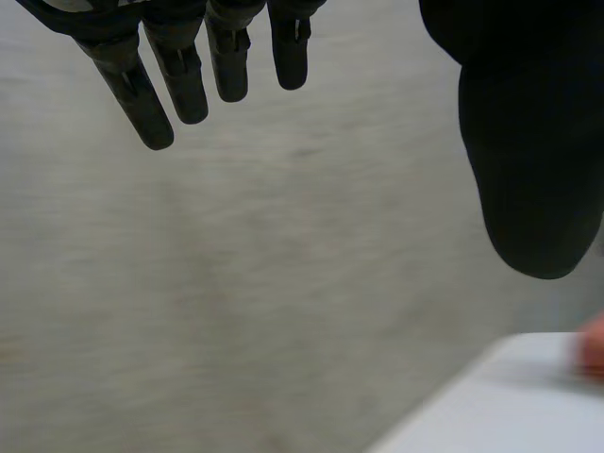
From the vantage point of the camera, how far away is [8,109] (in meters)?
0.554

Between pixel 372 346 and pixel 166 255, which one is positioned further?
pixel 372 346

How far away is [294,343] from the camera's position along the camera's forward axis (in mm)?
658

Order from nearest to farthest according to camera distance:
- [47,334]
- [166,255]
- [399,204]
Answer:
1. [47,334]
2. [166,255]
3. [399,204]

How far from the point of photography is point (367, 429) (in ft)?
2.216

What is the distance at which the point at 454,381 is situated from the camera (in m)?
0.776

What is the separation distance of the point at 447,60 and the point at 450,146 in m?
0.293

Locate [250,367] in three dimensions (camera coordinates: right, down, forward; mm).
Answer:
(-87, 229, 614)

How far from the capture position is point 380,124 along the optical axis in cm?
89.3

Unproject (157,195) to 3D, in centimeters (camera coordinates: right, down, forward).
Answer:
(-24.4, -5.7, 61.9)

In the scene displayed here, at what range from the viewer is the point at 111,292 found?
0.553m

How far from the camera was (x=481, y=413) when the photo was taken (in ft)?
2.031

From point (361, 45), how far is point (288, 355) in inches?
30.17

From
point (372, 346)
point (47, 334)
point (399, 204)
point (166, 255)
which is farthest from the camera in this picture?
point (399, 204)

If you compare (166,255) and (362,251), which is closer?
(166,255)

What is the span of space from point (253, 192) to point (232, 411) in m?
0.376

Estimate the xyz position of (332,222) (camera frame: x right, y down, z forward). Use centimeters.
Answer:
(6.1, -1.5, 75.9)

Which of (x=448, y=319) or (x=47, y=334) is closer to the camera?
(x=47, y=334)

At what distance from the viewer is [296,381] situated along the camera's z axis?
64.2 centimetres

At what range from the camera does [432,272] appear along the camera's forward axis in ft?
2.767

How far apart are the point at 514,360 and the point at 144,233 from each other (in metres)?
0.751

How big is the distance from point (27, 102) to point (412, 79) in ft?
2.821

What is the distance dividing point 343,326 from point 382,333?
9.2cm
